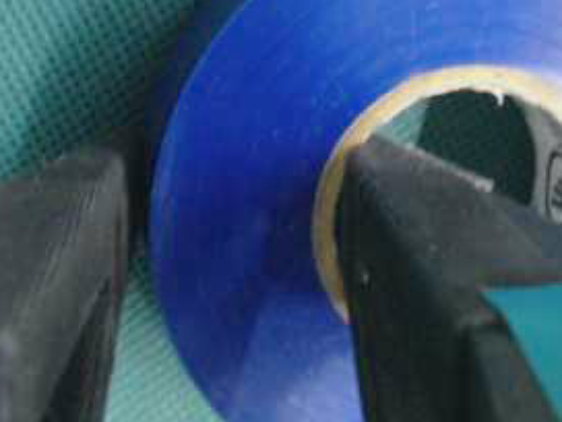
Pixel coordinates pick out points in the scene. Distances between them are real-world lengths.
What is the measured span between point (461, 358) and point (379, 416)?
0.04 meters

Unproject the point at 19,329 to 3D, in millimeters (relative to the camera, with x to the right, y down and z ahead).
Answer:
(-18, 8, 92)

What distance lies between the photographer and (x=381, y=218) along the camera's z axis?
12.5 cm

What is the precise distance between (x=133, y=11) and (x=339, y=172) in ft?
0.11

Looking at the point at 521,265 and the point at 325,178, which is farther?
the point at 325,178

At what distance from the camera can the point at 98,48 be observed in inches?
6.29

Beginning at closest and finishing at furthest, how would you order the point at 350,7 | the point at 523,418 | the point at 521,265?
the point at 523,418, the point at 521,265, the point at 350,7

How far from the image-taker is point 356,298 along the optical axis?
13.8cm

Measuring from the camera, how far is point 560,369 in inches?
3.47

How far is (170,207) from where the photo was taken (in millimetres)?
143

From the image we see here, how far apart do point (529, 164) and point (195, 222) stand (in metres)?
0.05

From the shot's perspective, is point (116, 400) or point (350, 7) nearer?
point (350, 7)

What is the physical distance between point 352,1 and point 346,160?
20 millimetres

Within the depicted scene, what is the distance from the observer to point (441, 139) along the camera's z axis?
0.561 feet

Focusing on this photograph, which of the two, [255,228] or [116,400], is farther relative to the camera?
[116,400]

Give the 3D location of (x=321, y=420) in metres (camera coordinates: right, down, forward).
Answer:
(0.005, 0.024, 0.156)

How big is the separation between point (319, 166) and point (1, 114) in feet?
0.14

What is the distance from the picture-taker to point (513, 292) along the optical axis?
3.72 inches

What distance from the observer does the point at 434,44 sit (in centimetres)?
14.4

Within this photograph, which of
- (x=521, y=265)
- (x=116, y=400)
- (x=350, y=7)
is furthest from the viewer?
(x=116, y=400)

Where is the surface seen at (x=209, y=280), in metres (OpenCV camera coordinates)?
(-0.008, 0.008, 0.147)

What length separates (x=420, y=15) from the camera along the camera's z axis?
14.3 centimetres

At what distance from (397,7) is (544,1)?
16mm
